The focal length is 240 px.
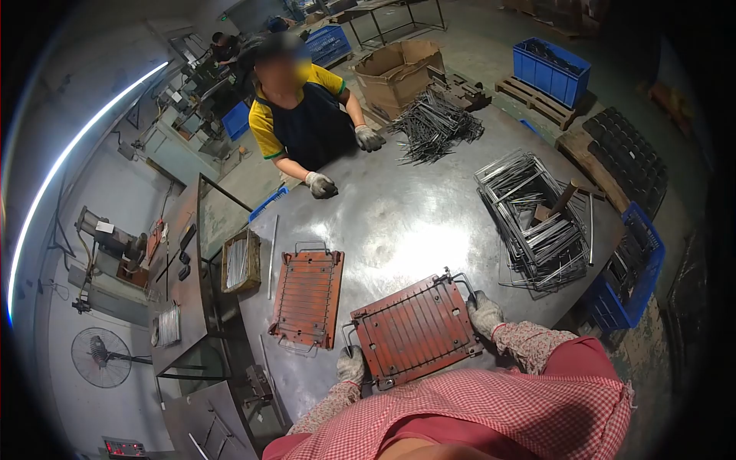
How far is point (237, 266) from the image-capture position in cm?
86.5

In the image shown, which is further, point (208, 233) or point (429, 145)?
point (208, 233)

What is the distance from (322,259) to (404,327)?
0.34m

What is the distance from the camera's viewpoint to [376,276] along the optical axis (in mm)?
689

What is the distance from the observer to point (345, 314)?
26.47 inches

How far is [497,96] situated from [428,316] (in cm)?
207.0

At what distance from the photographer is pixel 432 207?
28.10 inches

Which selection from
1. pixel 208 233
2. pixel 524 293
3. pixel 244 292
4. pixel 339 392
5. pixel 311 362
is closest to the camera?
pixel 339 392

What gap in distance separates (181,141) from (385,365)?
313.7 centimetres

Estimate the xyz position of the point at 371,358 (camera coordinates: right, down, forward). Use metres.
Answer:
(0.024, 0.342, 0.586)

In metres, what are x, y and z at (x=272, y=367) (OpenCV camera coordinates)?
(-0.312, 0.464, 0.681)

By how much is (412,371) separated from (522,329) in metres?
0.30

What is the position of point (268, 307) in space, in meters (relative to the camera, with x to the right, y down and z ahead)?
(-0.344, 0.268, 0.784)

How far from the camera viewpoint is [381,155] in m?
0.90

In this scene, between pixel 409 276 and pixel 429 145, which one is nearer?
pixel 409 276

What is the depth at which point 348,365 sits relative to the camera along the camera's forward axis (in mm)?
531

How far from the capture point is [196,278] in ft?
2.89

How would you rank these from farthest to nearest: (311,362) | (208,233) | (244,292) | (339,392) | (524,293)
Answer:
(208,233) → (244,292) → (311,362) → (524,293) → (339,392)

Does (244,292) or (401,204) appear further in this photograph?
(244,292)

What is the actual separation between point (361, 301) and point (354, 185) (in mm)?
426

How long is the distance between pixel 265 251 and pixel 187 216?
74.4 centimetres

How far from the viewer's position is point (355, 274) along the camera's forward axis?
2.356ft

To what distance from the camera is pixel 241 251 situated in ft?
2.94
